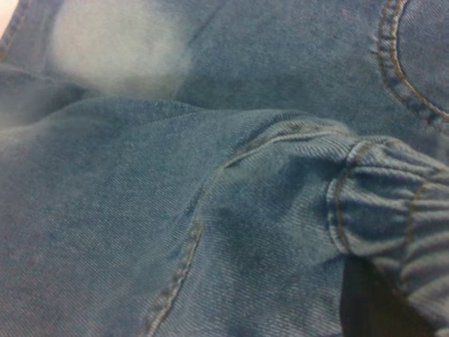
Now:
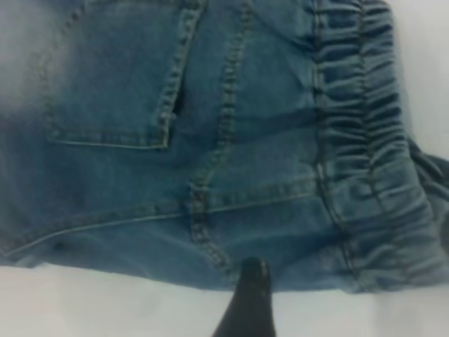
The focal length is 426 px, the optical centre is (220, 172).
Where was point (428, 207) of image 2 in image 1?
out of view
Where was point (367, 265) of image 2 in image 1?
out of view
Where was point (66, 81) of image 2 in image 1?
out of view
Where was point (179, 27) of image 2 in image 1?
out of view
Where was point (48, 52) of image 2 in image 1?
out of view
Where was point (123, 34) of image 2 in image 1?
out of view
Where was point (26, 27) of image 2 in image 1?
out of view
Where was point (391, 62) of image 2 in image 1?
out of view
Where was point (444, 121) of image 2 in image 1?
out of view
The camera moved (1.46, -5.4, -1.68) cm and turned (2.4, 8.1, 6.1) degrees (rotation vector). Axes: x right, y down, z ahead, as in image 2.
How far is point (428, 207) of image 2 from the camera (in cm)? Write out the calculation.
In image 1: out of view, so can't triangulate
Depth by eye ≈ 20.0 cm
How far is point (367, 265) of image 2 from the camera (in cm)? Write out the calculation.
In image 1: out of view, so can't triangulate
Depth by eye ≈ 20.7 cm
